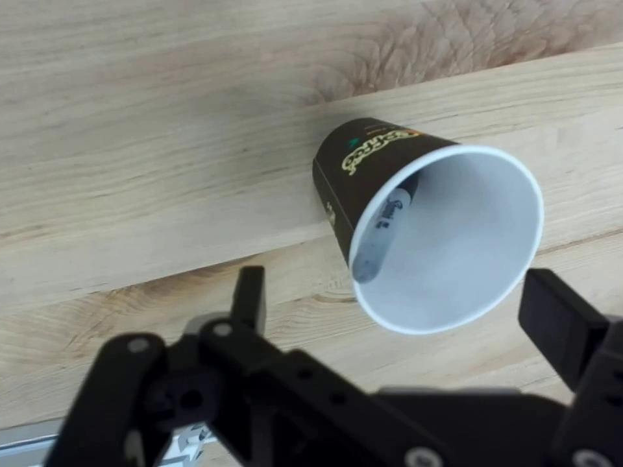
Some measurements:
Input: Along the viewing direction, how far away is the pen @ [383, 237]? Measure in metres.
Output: About 0.203 m.
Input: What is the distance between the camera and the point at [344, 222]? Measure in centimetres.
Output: Estimated at 20.3 cm.
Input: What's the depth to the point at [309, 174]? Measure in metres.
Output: 0.286 m from the camera.
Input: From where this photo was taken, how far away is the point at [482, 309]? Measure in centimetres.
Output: The point at [482, 309] sits about 21.9 cm away.
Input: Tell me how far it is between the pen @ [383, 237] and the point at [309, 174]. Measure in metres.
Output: Around 0.096 m.
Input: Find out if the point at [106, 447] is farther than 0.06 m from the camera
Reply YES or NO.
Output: YES
